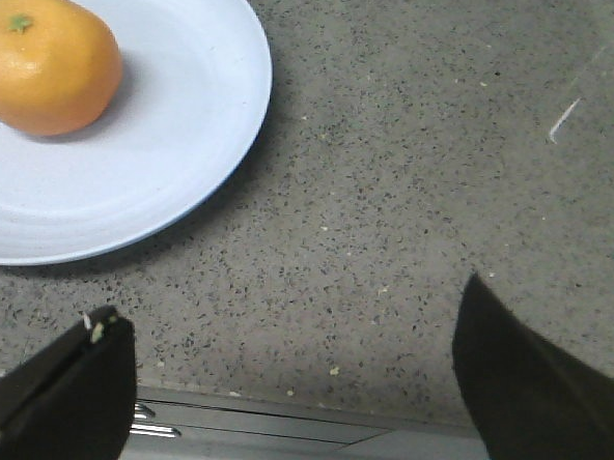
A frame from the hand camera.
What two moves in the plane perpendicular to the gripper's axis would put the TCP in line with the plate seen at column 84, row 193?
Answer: left: 108 mm, down: 22 mm
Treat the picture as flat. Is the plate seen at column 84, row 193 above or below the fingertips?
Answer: above
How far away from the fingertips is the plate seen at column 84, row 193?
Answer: about 192 mm
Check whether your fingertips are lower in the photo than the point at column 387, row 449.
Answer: no
